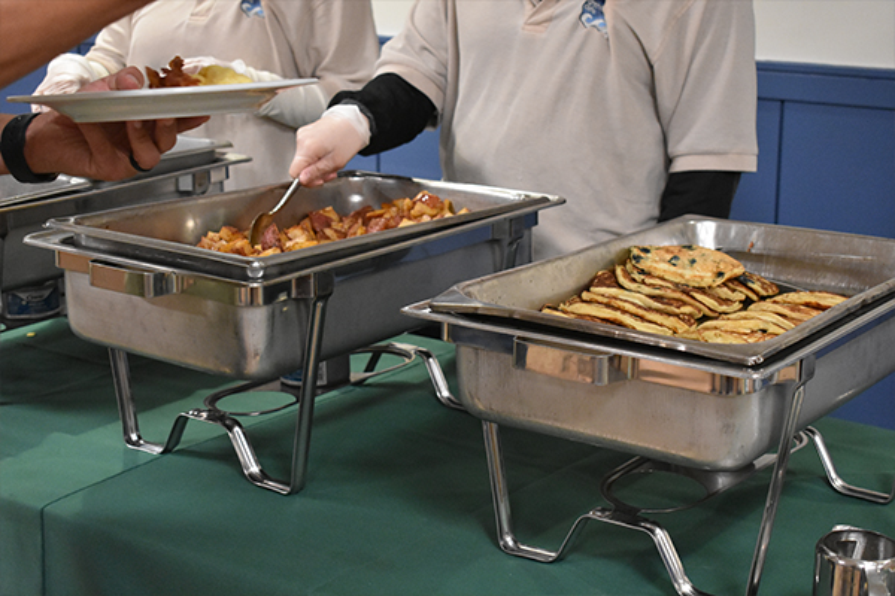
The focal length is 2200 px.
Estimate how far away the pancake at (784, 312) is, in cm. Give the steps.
Opposite edges: (746, 310), (821, 310)
Real span ~ 7.8 cm
Span in pixels = 821 - 746 = 75 px
Distance from the camera = focal length * real span / span in pixels = 2200 * 7.8 / 75 = 228.8 cm
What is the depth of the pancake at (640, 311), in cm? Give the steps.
Opposite edges: (585, 291), (689, 328)
Real span ~ 11.2 cm
Span in pixels = sqrt((689 - 585)**2 + (328 - 291)**2) = 110 px
Distance from the camera = focal length * real span / span in pixels = 2200 * 11.2 / 110 = 224.0 cm
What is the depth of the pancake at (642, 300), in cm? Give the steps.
Opposite edges: (582, 293), (703, 313)
Real span ~ 12.6 cm
Span in pixels = sqrt((703 - 582)**2 + (313 - 293)**2) = 123 px
Distance from the camera = focal length * real span / span in pixels = 2200 * 12.6 / 123 = 225.4 cm
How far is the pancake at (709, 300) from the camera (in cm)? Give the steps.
Opposite edges: (683, 289), (741, 306)
Real span ~ 6.3 cm
Span in pixels = sqrt((741 - 683)**2 + (306 - 289)**2) = 60 px
Distance from the camera = focal length * real span / span in pixels = 2200 * 6.3 / 60 = 231.0 cm
